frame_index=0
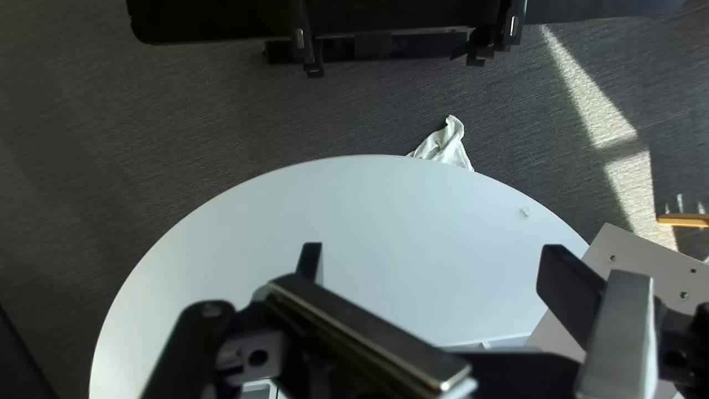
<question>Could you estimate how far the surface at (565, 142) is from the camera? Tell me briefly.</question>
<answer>Roughly 136 cm from the viewpoint.</answer>
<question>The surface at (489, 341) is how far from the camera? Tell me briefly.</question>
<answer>67 cm, roughly.</answer>
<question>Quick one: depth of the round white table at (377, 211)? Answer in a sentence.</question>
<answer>It's about 65 cm away.</answer>
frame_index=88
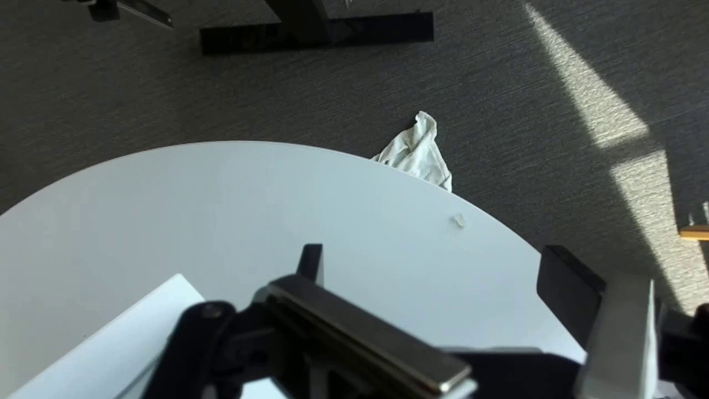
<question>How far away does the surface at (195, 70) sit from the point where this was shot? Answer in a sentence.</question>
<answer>The surface at (195, 70) sits about 115 cm away.</answer>
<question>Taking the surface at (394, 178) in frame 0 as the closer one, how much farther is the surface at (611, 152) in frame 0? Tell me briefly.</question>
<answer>by 73 cm</answer>
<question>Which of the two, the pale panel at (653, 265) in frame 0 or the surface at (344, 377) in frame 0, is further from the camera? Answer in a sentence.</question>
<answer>The pale panel at (653, 265) in frame 0 is the more distant one.</answer>
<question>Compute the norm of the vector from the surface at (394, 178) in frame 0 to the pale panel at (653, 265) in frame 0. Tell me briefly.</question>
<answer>~35 cm</answer>
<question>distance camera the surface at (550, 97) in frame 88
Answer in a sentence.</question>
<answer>Its depth is about 112 cm.</answer>
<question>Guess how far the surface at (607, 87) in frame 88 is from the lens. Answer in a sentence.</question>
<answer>It's roughly 111 cm from the lens.</answer>
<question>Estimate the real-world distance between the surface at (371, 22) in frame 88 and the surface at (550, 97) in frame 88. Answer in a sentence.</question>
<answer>They're about 53 cm apart.</answer>
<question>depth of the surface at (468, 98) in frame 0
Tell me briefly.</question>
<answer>About 133 cm.</answer>
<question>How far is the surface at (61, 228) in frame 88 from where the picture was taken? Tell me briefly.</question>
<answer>47 cm or so.</answer>
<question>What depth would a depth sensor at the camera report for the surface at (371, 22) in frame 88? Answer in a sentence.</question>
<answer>Its depth is about 105 cm.</answer>
